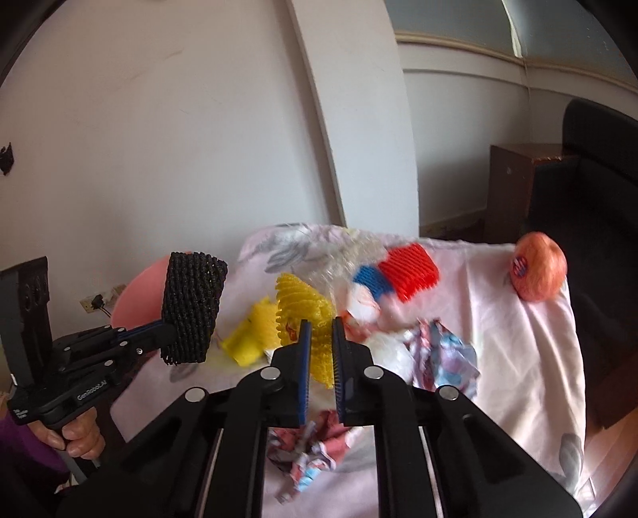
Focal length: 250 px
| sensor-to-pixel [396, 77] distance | 54.7 cm. |
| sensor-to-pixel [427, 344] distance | 19.0 cm. |
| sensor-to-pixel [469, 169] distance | 100.3 cm. |
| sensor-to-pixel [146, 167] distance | 64.2 cm. |
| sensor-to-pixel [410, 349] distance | 19.2 cm. |
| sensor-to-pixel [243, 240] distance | 87.8 cm. |
